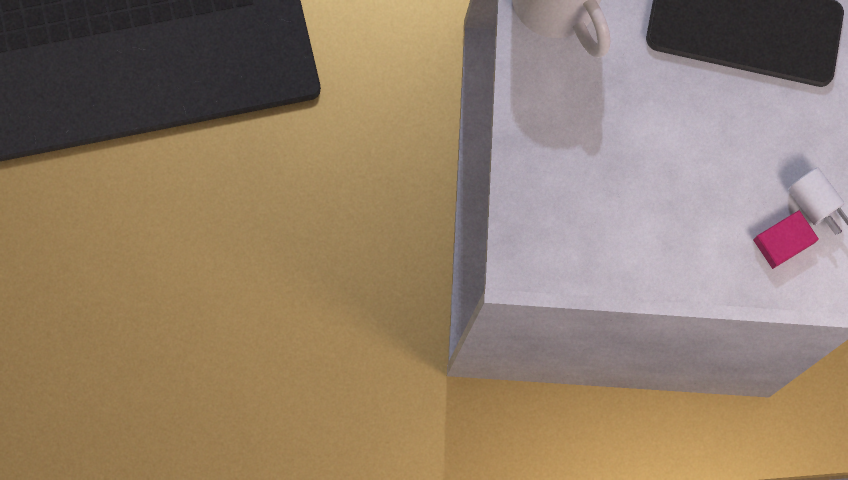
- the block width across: 0.1ft.
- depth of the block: 5.4ft.
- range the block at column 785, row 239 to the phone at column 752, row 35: 0.6ft.
